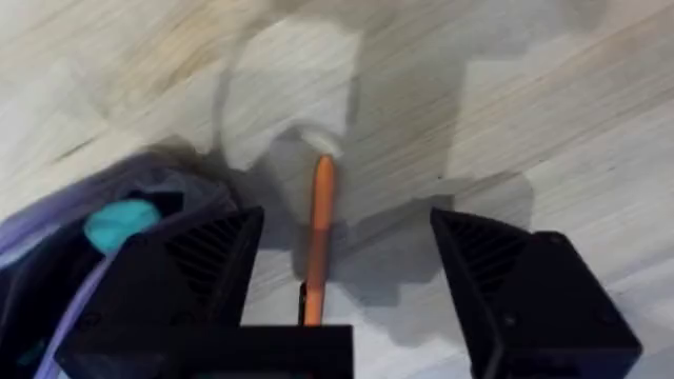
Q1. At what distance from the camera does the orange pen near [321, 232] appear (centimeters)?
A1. 22.5 cm.

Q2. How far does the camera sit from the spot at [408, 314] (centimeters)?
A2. It's 24.3 cm away.

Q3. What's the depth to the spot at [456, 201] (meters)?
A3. Maybe 0.224 m.

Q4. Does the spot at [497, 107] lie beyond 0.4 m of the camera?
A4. no

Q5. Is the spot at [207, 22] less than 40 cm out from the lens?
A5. yes

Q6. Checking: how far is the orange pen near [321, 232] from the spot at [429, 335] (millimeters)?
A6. I'd say 99 mm.

